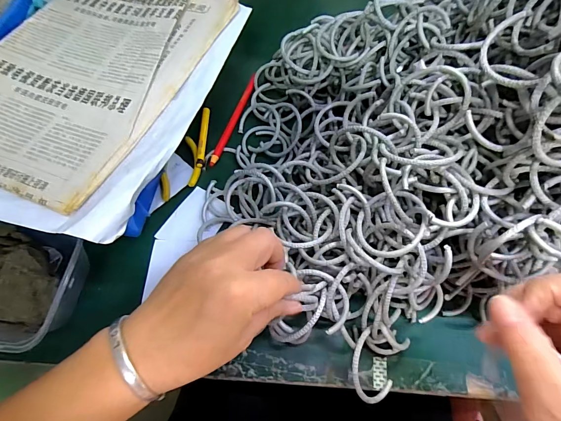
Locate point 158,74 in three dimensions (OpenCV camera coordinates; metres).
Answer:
(-0.111, -0.123, 0.289)

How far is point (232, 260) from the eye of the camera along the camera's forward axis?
199mm

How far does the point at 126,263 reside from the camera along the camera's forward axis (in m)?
0.337

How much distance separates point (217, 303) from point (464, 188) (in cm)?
21.6

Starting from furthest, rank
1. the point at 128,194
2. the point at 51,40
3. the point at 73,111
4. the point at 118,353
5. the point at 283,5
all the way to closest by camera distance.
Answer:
the point at 283,5, the point at 51,40, the point at 73,111, the point at 128,194, the point at 118,353

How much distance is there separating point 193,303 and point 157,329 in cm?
2.5

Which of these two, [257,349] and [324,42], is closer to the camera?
[257,349]

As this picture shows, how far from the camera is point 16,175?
24.4cm

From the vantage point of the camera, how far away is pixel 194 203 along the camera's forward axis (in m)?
0.364

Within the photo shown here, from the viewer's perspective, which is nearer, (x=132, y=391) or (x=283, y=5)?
(x=132, y=391)

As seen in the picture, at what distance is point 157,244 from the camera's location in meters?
0.339

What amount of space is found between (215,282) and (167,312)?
0.112 ft

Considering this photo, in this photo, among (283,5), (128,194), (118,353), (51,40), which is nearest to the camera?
(118,353)

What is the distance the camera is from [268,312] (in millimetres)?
223

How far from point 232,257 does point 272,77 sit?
32.2 centimetres

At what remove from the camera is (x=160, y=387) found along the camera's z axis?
184 millimetres

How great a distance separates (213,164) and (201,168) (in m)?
0.015

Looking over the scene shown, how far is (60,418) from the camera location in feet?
0.577

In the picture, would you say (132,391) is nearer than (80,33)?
Yes

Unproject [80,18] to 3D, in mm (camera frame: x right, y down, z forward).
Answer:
(-210, -202, 334)

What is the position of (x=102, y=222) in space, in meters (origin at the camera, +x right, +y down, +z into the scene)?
(-0.126, 0.009, 0.226)

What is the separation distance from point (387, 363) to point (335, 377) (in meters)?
0.053

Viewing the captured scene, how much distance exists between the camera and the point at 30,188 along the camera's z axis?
0.780 ft
